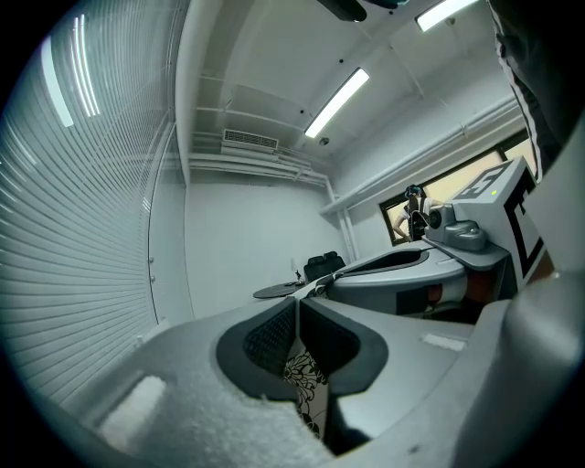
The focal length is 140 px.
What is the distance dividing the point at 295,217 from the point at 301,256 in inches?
33.23

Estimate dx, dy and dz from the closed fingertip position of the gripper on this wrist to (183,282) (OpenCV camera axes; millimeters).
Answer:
(-1256, 553, 1133)

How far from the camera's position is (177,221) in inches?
51.04

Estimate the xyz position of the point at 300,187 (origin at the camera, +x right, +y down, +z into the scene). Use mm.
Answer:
(147, -1021, 3307)

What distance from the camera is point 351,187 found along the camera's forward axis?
9.753ft

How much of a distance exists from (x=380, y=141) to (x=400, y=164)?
98.5cm

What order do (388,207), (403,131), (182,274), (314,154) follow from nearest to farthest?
(182,274) → (403,131) → (388,207) → (314,154)

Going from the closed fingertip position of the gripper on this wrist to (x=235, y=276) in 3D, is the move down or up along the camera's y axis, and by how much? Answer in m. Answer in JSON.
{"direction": "down", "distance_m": 0.671}

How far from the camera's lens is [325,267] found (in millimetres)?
2757

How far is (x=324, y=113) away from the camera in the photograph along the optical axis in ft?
5.302

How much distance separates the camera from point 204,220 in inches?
77.11

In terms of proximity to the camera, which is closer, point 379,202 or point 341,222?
point 379,202

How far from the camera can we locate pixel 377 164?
243.1cm

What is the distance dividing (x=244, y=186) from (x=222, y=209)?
0.662m

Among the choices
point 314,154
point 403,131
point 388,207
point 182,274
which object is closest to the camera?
point 182,274

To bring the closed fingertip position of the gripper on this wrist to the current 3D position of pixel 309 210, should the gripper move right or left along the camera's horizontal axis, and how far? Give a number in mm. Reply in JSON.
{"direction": "right", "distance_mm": 347}

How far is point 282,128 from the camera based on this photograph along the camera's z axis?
229.9cm

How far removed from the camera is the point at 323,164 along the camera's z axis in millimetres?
3141

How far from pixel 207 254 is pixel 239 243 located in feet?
1.725

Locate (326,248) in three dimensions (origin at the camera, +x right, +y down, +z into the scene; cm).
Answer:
(74.5, 43.8, 308.8)

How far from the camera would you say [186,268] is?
1.481m

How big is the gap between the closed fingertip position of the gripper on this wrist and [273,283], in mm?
2296

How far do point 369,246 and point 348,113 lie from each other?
2833 mm

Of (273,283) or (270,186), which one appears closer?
(273,283)

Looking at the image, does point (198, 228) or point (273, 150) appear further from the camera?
point (273, 150)

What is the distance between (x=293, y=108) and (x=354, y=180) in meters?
1.950

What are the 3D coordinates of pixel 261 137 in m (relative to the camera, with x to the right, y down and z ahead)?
(-0.522, -1.478, 1.949)
